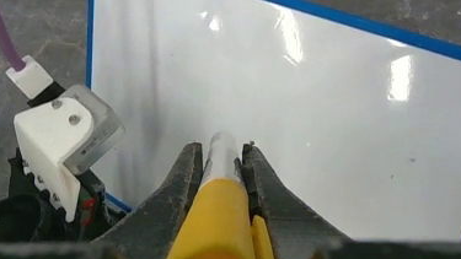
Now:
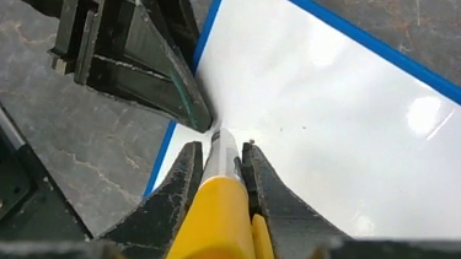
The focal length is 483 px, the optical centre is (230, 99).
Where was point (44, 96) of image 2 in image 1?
out of view
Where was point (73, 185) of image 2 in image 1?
hidden
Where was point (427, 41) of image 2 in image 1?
hidden
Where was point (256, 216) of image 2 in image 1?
on the gripper
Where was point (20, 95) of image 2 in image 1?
out of view
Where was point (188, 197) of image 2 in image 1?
on the gripper
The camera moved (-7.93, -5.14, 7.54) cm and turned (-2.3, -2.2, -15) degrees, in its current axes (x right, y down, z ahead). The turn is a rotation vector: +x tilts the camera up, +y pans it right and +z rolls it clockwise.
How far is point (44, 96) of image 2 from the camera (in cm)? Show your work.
Match in image 1: out of view, so can't triangulate
Depth by eye ≈ 47.5 cm
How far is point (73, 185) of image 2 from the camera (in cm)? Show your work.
Match in image 1: hidden, so can't triangulate
Depth by eye ≈ 42.3 cm
